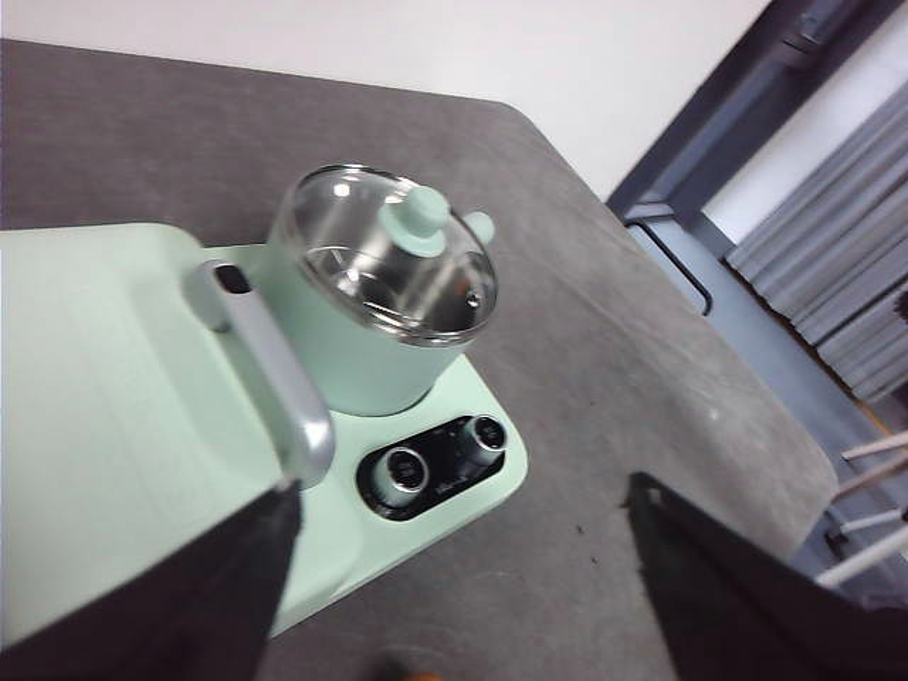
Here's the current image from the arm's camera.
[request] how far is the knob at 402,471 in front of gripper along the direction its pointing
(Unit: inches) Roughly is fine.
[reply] 10 inches along the approach axis.
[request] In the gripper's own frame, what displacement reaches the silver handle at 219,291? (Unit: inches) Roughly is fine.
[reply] Go 5 inches left, 1 inch down and 9 inches forward.
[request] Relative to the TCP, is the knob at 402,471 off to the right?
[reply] No
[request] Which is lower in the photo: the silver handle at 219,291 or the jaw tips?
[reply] The jaw tips are lower in the photo.
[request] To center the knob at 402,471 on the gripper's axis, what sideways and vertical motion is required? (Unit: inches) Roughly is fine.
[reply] In the gripper's frame, pointing the fingers straight at the knob at 402,471 calls for a shift of 2 inches left and 6 inches down.
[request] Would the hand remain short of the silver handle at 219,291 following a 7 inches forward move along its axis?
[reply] Yes
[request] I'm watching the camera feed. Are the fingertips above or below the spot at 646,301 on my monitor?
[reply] The fingertips appear below the spot at 646,301 in the photo.
